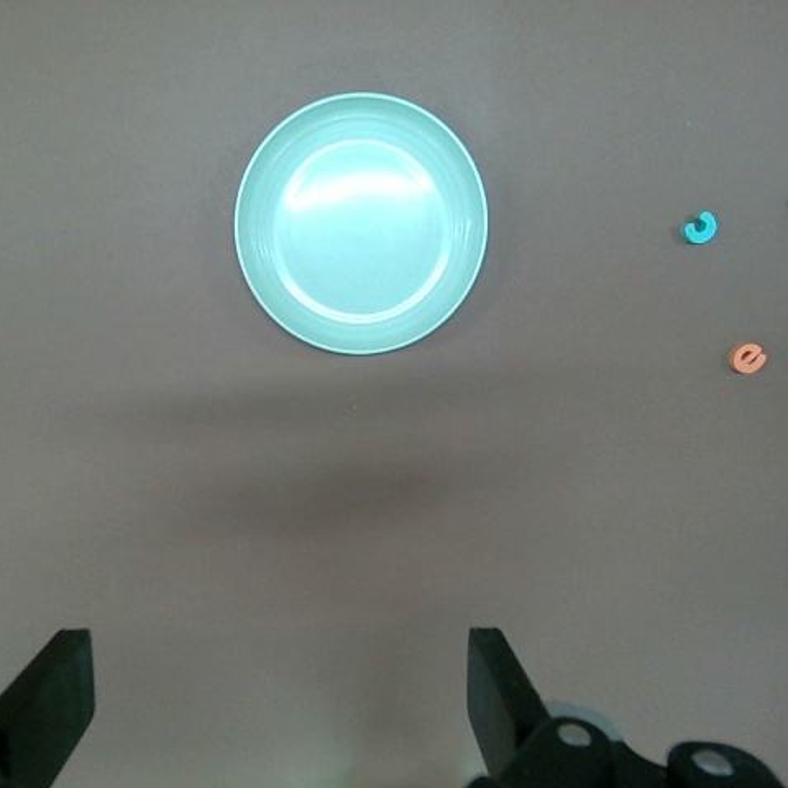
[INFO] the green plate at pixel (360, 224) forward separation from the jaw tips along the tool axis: 36.7 cm
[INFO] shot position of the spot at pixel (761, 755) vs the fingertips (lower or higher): lower
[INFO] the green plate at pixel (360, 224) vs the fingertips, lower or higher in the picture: higher
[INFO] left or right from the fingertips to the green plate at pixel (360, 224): right
